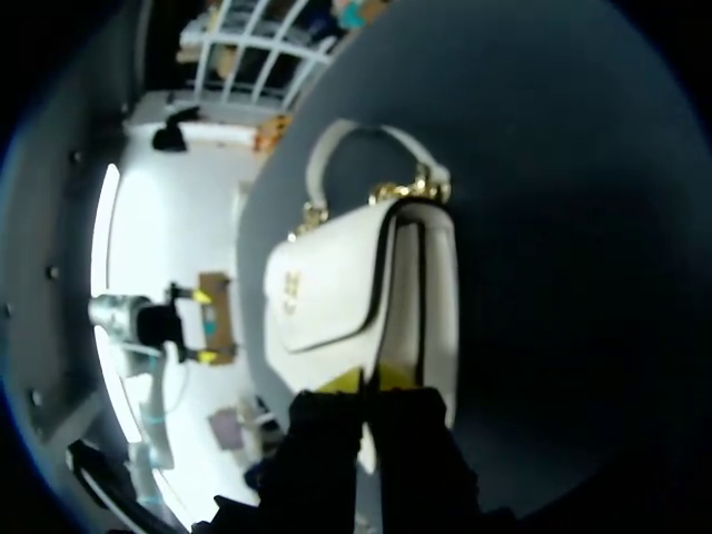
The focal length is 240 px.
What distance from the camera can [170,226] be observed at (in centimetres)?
189.3

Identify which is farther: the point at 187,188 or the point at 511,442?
the point at 187,188

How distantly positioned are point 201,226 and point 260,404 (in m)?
2.219

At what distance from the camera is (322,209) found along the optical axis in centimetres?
24.1

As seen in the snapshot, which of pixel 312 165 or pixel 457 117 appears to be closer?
pixel 457 117

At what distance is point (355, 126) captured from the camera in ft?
0.628

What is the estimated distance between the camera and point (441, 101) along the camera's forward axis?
0.118 metres

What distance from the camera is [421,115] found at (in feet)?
0.435

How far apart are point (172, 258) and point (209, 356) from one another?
97.33 inches

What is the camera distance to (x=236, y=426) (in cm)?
208.1

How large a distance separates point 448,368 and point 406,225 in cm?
8.1

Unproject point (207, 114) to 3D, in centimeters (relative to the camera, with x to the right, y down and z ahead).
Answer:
(-208.6, -213.1, 202.1)

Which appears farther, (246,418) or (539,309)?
(246,418)

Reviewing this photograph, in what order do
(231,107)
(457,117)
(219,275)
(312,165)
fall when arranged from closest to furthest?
1. (457,117)
2. (312,165)
3. (219,275)
4. (231,107)

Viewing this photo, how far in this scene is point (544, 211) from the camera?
82mm

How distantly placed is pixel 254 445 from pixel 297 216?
118.83 inches

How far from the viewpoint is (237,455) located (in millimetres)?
2058

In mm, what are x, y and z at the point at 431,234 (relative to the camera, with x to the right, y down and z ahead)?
(35, -23, 124)

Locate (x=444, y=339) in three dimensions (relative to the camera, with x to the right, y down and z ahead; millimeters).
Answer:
(41, 33, 117)

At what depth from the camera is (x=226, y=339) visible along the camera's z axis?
74.88 inches

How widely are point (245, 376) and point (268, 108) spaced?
3.590 meters

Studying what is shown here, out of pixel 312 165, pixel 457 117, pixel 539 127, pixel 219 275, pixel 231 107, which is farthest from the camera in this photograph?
pixel 231 107

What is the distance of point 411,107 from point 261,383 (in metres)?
0.755
